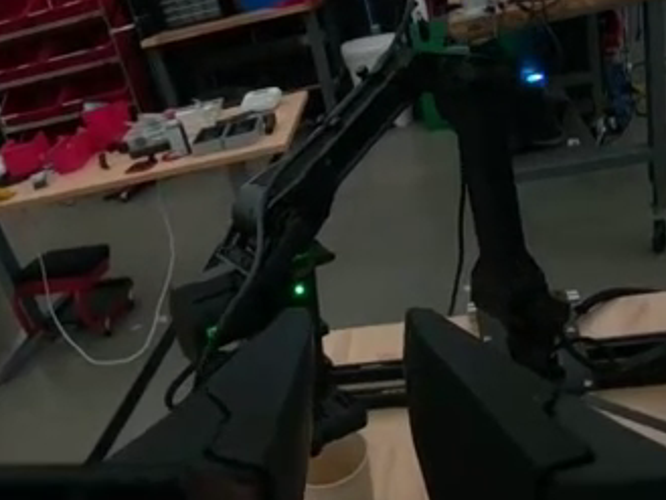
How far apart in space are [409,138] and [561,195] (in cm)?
152.9

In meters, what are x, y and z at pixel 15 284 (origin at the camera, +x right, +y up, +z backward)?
(-1.491, -0.161, -3.016)

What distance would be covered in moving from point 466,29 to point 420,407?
235.8cm

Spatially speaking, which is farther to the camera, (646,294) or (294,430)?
(646,294)

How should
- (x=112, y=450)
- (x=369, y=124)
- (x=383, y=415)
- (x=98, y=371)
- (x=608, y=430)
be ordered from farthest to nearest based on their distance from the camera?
(x=98, y=371) > (x=112, y=450) > (x=383, y=415) > (x=369, y=124) > (x=608, y=430)

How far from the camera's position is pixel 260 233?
1.778ft

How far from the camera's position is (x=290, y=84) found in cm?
489.4

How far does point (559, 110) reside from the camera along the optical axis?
3.499 metres

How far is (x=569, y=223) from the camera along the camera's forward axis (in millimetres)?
2932

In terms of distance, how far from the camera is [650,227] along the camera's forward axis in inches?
107.29

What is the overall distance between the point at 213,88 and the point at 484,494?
16.827ft

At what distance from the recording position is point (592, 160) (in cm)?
290.6

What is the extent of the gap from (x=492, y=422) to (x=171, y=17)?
5.136m

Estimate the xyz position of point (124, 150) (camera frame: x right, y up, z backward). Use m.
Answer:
(-0.889, 0.422, -2.747)

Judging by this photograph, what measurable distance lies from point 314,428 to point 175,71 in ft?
15.753

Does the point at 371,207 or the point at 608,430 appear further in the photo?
the point at 371,207

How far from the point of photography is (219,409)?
0.070 m

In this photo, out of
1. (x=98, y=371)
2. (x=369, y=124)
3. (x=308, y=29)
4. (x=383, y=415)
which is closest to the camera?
(x=369, y=124)

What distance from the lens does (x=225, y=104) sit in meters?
2.882

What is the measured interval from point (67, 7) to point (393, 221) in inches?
121.82

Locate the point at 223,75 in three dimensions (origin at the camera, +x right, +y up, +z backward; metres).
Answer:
(-0.833, 1.322, -4.913)

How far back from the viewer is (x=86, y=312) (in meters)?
2.981

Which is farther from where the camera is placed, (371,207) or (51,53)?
(51,53)
